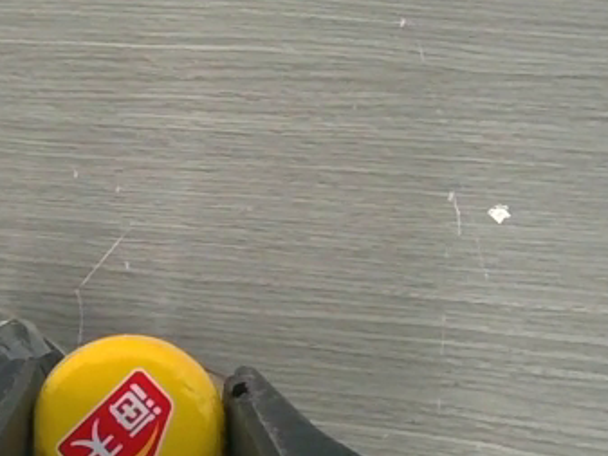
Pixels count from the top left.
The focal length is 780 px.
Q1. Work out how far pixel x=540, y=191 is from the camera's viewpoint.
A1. 34.3cm

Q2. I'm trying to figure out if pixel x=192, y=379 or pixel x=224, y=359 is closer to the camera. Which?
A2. Pixel x=192, y=379

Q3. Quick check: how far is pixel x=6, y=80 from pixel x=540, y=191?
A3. 23.9cm

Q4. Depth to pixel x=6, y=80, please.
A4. 35.2cm

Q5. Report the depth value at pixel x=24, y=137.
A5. 34.3cm

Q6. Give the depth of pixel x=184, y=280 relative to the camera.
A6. 32.4cm

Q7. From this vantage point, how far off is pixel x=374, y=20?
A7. 36.8cm

